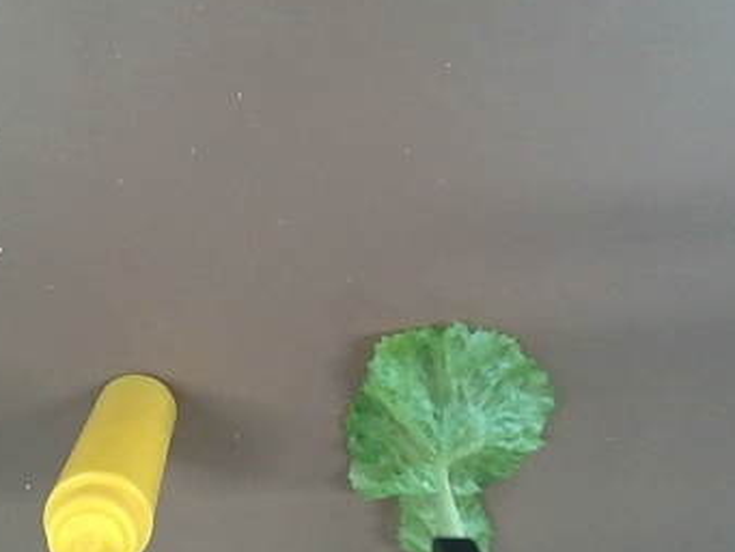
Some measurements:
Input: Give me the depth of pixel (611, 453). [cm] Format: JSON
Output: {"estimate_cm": 52.2}
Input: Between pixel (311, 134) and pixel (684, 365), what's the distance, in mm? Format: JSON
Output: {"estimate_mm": 254}
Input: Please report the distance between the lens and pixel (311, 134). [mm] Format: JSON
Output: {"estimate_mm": 460}
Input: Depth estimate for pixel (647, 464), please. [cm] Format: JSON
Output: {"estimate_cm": 52.5}
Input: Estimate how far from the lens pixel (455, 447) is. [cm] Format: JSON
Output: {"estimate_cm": 48.2}
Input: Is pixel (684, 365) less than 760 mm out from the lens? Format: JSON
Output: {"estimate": true}
